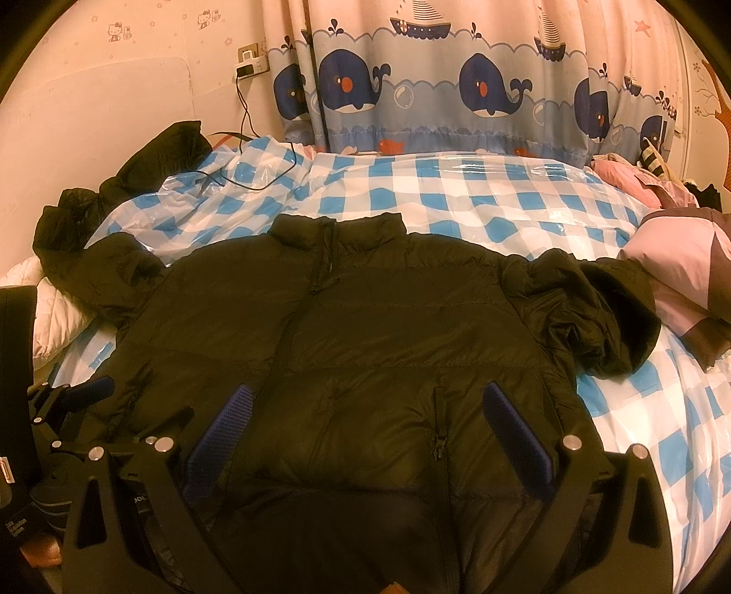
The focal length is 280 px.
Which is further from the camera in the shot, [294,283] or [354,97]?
[354,97]

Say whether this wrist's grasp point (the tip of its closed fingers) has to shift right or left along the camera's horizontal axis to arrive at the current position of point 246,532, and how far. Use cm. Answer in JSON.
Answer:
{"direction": "left", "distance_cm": 8.9}

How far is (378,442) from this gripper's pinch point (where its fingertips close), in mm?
90

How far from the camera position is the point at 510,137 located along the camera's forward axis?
76.4 cm

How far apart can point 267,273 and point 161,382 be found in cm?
21.1

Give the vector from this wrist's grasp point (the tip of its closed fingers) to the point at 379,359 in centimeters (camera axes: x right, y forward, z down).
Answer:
(1.0, 12.6, 1.2)

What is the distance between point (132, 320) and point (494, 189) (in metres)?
0.729

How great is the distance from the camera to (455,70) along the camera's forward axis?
2.032 feet

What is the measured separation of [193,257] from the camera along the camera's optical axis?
15.92 inches

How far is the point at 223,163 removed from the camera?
1.894ft

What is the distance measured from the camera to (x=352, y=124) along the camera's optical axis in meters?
0.789

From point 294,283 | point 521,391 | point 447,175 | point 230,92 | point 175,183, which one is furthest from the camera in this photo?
point 230,92

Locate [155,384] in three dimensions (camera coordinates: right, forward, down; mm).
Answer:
(-224, 228, 83)

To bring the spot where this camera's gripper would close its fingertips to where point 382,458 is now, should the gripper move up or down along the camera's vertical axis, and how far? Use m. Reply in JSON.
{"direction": "down", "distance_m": 0.073}

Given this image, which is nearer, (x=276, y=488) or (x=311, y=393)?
(x=276, y=488)

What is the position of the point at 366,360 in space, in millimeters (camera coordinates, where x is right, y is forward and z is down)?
(-1, 256, 50)

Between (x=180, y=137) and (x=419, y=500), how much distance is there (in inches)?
32.57

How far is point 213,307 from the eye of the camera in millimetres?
318

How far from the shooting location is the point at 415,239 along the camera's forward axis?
44.0cm

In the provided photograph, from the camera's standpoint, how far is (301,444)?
0.198 m

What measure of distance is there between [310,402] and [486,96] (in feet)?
3.228

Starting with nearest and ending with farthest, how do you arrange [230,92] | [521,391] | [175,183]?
[521,391] < [175,183] < [230,92]

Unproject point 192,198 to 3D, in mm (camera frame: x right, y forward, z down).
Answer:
(-394, 513, -243)

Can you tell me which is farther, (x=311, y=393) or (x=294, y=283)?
(x=294, y=283)

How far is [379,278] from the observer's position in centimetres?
37.5

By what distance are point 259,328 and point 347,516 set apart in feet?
0.714

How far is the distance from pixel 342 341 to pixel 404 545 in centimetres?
19.7
